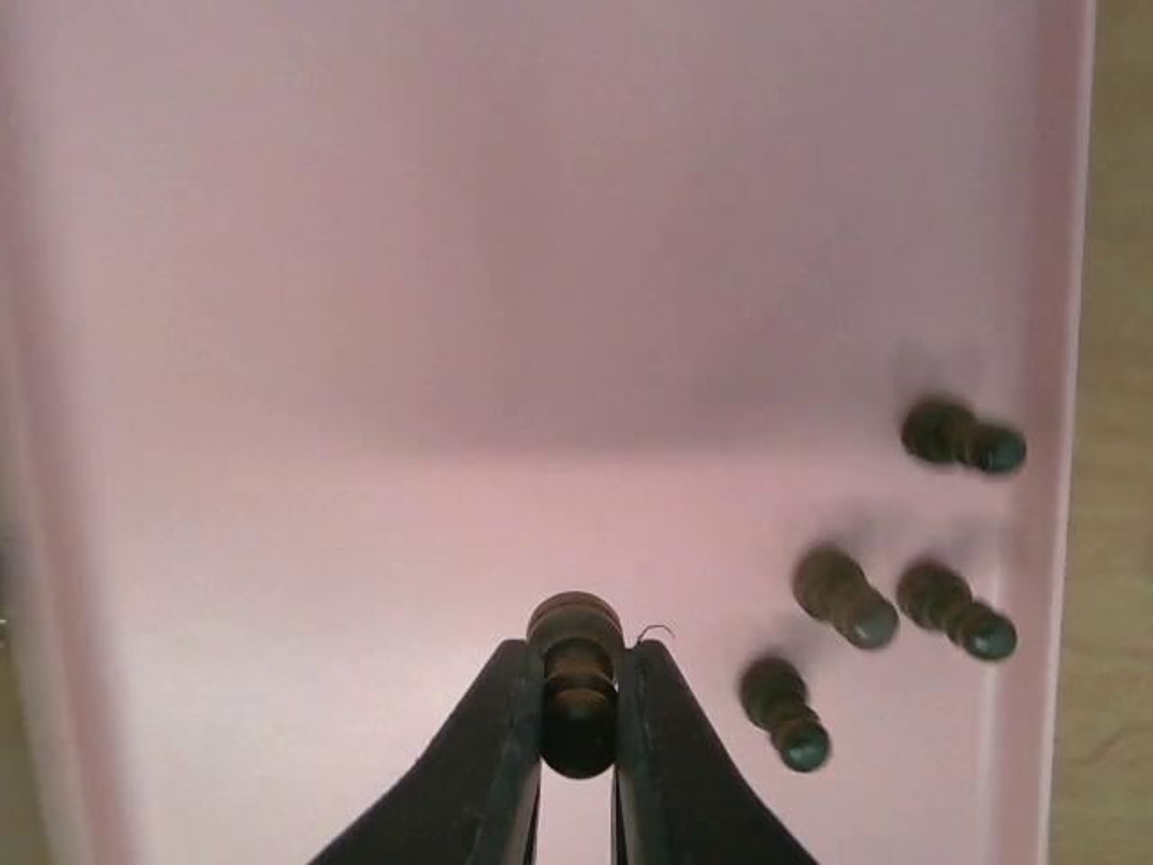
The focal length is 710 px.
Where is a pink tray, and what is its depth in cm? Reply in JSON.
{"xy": [429, 316], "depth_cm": 15.2}
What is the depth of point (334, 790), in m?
0.17
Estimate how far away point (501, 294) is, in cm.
15.3
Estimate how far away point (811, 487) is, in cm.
16.2
